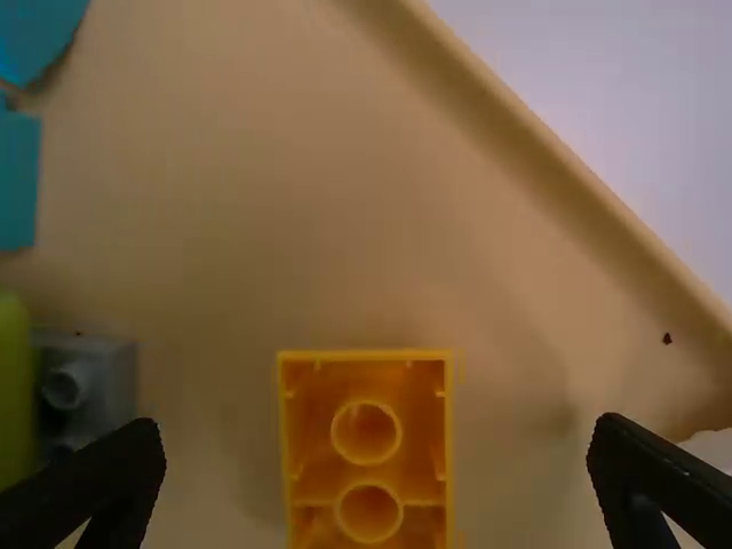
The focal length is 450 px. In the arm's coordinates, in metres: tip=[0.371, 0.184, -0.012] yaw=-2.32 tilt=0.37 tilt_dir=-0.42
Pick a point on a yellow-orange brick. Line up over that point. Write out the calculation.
Yellow-orange brick: at (366, 447)
Where the gripper would land: (378, 440)
Offset right in the image ≈ -0.002 m
Offset up in the image ≈ 0.001 m
Image right, in the arm's axes = (cos(yaw), sin(yaw)) = (cos(-2.32), sin(-2.32)) = (-0.681, -0.732)
Image up, in the arm's axes = (-sin(yaw), cos(yaw)) = (0.732, -0.681)
Move = offset right × image right + offset up × image up = -0.002 × (-0.681, -0.732) + 0.001 × (0.732, -0.681) = (0.002, 0.001) m
New position = tip + move = (0.371, 0.184) + (0.002, 0.001) = (0.373, 0.185) m
Distance to move = √(0.002² + 0.001²) = 0.002 m
Already lined up (within 0.02 m)? 0.002 < 0.02, so yes
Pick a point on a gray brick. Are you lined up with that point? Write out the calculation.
Gray brick: at (90, 395)
Where the gripper would land: (378, 440)
Offset right in the image ≈ -0.067 m
Offset up in the image ≈ 0.007 m
Image right, in the arm's axes = (cos(yaw), sin(yaw)) = (cos(-2.32), sin(-2.32)) = (-0.681, -0.732)
Image up, in the arm's axes = (-sin(yaw), cos(yaw)) = (0.732, -0.681)
Move = offset right × image right + offset up × image up = -0.067 × (-0.681, -0.732) + 0.007 × (0.732, -0.681) = (0.051, 0.044) m
New position = tip + move = (0.371, 0.184) + (0.051, 0.044) = (0.422, 0.228) m
Distance to move = √(0.051² + 0.044²) = 0.067 m
Lined up (within 0.02 m)? 0.067 ≥ 0.02, so no
